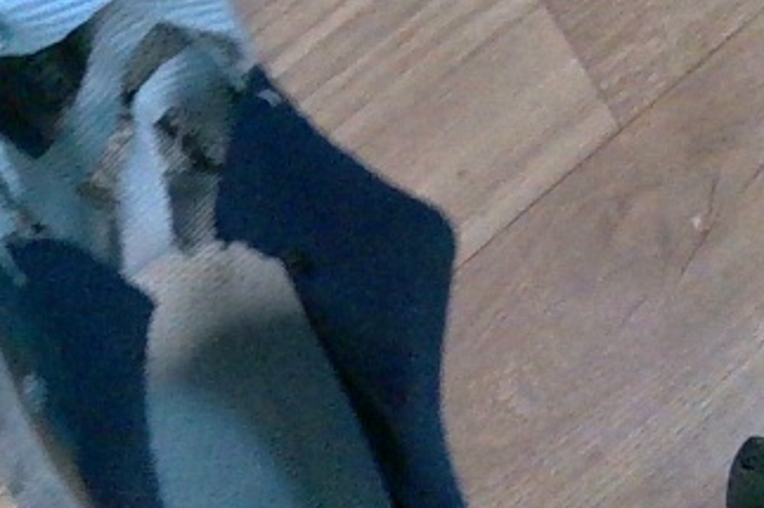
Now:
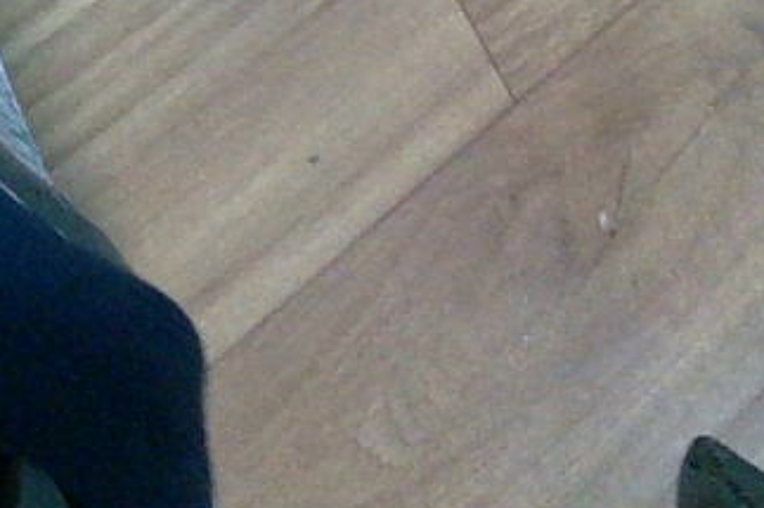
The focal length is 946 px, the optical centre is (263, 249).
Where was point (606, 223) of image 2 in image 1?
[699, 225]
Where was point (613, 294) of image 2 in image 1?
[707, 283]
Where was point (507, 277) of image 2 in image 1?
[616, 267]
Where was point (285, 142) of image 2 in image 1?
[440, 160]
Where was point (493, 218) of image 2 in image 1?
[604, 220]
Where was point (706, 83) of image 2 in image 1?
out of view
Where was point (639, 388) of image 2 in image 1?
[732, 363]
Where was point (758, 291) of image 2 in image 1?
out of view
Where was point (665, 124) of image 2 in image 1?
[749, 144]
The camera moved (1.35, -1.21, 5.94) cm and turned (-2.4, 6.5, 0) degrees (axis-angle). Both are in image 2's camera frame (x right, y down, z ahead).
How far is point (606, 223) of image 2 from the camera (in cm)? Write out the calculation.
Same point in image 1: (699, 225)
Lens distortion: small
Without the rotation = (699, 225) rotated by (2.4, -6.5, 0) degrees = (576, 187)
Parallax in y = 187 - 223 = -36 px
Pixels from centre = 187 - 249 = -62 px
Depth = (focal length * move down - pixels from centre * move ahead) / parallax = (946 * (-1.21) - (-62) * 5.94) / (-36) = (-1144.66 - (-368.28)) / (-36) = -776.38 / (-36) = 21.6 cm
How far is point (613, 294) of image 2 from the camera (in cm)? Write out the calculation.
Same point in image 1: (707, 283)
Lens distortion: small
Without the rotation = (707, 283) rotated by (2.4, -6.5, 0) degrees = (582, 243)
Parallax in y = 243 - 294 = -51 px
Pixels from centre = 243 - 249 = -6 px
Depth = (focal length * move down - pixels from centre * move ahead) / parallax = (946 * (-1.21) - (-6) * 5.94) / (-51) = (-1144.66 - (-35.64)) / (-51) = -1109.02 / (-51) = 21.7 cm
